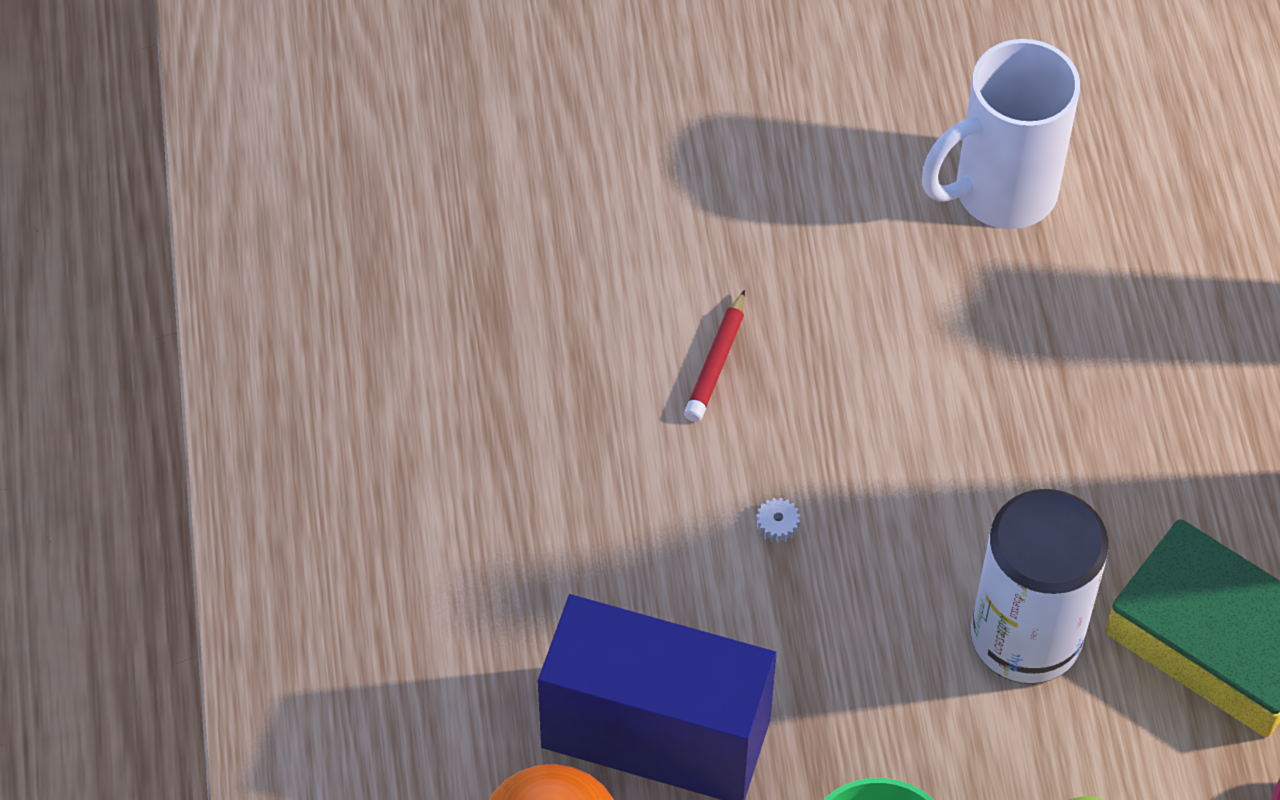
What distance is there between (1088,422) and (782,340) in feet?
0.640

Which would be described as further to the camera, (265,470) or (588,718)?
(265,470)

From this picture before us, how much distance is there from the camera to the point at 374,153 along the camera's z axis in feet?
6.738

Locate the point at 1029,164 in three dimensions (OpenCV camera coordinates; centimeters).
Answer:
(24.0, -14.5, 196.5)

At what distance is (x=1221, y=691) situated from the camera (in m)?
1.835

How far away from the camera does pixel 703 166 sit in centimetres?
204.9

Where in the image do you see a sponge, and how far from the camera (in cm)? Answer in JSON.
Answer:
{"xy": [1206, 624], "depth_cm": 183.9}

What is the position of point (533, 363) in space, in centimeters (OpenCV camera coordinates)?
(-6.6, -2.3, 197.2)

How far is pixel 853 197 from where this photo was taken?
2.038 m

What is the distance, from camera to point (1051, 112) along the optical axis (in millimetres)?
2005

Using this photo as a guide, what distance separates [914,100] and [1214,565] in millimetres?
396

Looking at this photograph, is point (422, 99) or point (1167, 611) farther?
point (422, 99)

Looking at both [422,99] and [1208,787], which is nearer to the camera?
[1208,787]

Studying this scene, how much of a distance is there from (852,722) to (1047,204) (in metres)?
0.379

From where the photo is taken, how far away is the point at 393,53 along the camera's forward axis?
2.095m

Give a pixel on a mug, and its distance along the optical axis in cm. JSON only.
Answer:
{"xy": [1005, 149], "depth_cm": 195.5}

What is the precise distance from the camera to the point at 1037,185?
198.8 centimetres

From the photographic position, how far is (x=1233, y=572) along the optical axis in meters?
1.857

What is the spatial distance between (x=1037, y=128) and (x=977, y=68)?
0.180 feet
